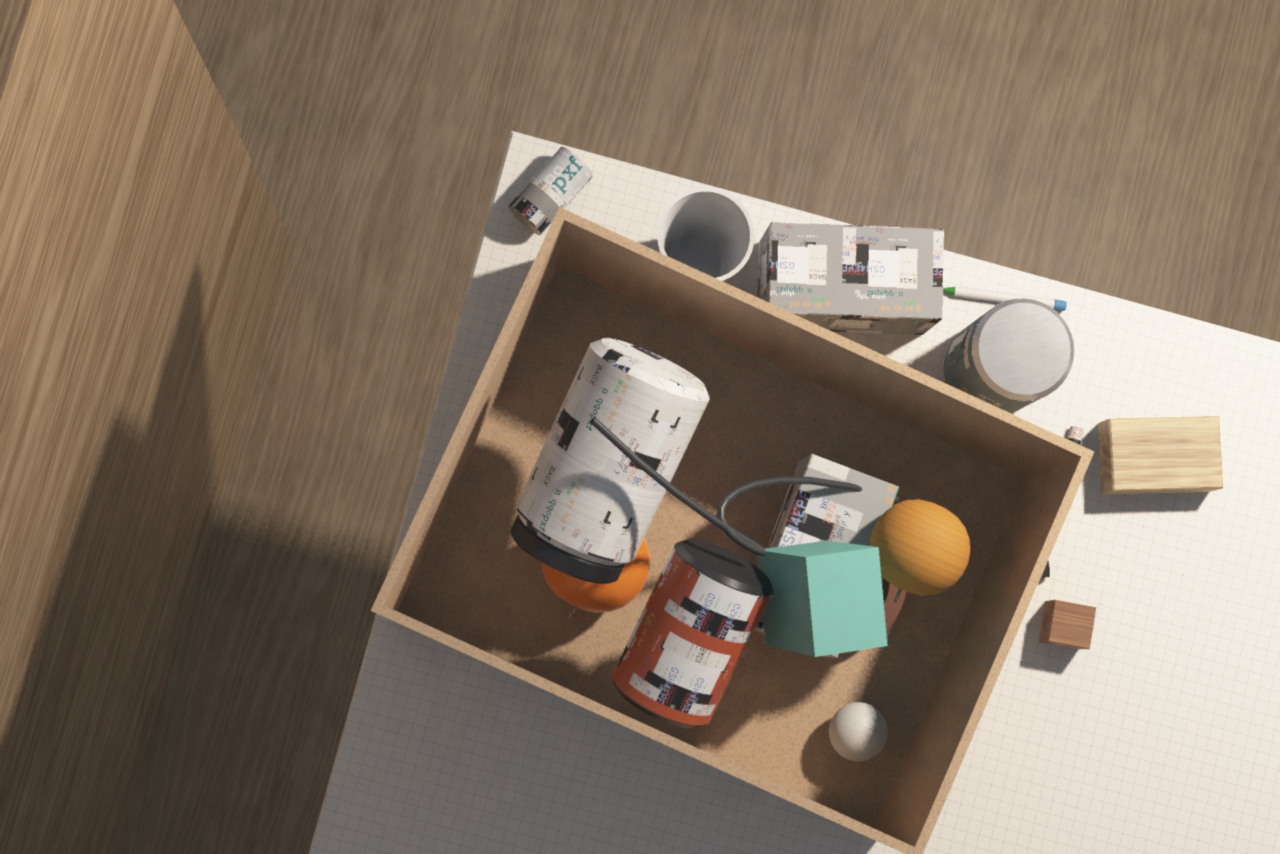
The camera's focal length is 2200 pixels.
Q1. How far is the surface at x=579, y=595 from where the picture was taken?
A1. 1.57 m.

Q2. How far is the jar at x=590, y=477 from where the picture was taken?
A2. 1.46 m.

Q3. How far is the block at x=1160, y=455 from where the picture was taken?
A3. 1.64 m.

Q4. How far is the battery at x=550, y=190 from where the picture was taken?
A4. 1.63 m.

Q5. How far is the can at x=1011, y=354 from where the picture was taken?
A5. 1.56 m.

